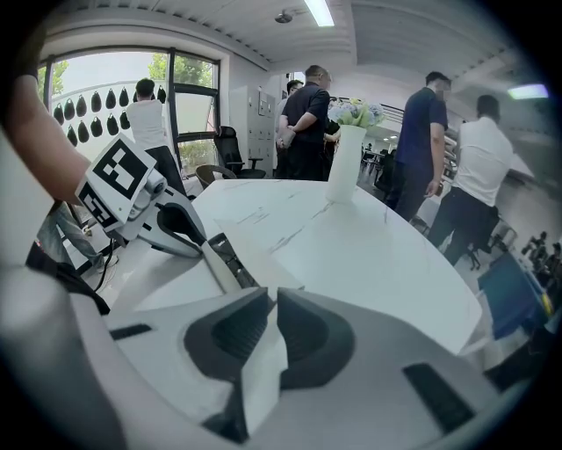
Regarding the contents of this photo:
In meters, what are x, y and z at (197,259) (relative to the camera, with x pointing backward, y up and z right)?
(-0.207, -0.061, -0.135)

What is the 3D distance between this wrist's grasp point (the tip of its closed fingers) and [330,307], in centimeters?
5.6

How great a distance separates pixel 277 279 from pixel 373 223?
317mm

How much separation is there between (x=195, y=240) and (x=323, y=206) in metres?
0.35

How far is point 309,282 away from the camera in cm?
18.0

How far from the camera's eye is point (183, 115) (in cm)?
161.3

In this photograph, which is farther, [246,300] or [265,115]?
[265,115]

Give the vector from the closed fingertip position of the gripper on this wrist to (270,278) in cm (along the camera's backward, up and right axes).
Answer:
(-6.4, -1.9, 0.1)

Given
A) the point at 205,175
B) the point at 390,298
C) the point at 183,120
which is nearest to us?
the point at 390,298

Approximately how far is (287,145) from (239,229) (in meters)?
1.10

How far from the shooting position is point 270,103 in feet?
7.05

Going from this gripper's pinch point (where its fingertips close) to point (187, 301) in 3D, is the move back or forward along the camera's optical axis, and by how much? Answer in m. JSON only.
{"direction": "forward", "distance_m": 0.039}

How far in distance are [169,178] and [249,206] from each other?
1588 mm

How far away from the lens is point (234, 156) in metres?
1.92

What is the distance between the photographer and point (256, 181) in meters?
0.57

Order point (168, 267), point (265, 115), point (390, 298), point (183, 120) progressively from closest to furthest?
point (390, 298)
point (168, 267)
point (183, 120)
point (265, 115)

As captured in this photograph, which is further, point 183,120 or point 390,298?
point 183,120

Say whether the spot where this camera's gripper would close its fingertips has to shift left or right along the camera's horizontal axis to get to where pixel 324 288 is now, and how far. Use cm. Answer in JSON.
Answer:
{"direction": "right", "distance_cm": 7.7}

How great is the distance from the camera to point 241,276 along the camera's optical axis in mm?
175

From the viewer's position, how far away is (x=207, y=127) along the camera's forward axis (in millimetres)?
2114

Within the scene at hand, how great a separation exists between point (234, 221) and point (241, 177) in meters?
1.72

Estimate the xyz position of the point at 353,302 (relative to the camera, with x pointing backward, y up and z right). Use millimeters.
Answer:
(-151, -107, 107)

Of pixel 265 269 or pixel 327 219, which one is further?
pixel 327 219

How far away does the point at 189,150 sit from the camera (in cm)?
204.4

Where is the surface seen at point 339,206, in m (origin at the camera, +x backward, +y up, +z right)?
(-0.391, 0.055, 0.202)

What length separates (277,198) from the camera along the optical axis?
42.4 centimetres

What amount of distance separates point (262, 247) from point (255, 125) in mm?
2662
